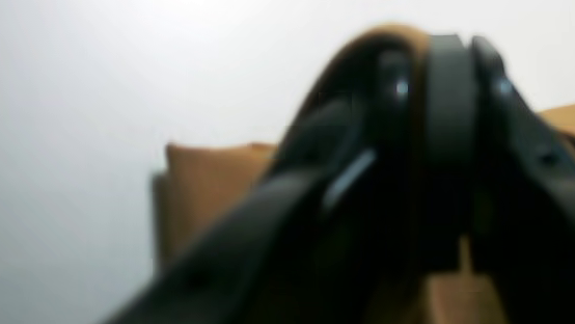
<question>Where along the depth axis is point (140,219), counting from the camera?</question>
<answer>19.6cm</answer>
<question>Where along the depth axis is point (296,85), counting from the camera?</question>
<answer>22.0cm</answer>
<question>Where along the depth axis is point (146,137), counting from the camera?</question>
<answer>20.1cm</answer>
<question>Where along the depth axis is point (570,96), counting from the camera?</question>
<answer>26.4cm</answer>
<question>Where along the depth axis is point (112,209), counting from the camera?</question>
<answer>19.4cm</answer>
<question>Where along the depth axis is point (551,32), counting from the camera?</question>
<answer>27.0cm</answer>
